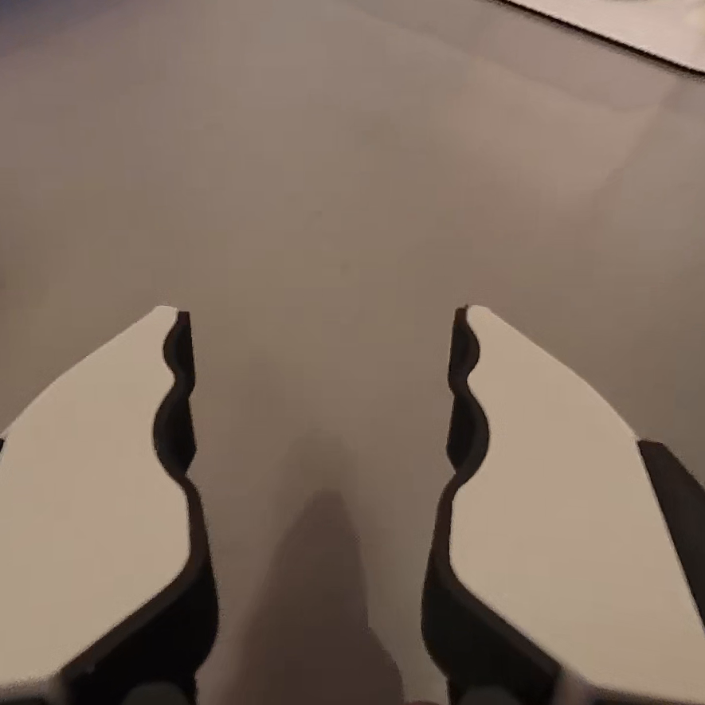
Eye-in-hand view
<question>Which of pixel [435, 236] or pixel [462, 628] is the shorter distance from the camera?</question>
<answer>pixel [462, 628]</answer>
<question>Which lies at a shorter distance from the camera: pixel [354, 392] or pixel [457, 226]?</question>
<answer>pixel [354, 392]</answer>
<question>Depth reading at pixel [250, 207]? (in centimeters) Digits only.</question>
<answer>27</answer>
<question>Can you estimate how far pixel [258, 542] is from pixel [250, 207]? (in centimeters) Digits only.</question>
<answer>14</answer>
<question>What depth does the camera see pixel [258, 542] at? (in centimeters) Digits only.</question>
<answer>18</answer>
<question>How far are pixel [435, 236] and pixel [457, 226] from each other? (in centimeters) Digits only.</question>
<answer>1</answer>
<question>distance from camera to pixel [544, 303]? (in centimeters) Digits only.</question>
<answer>24</answer>
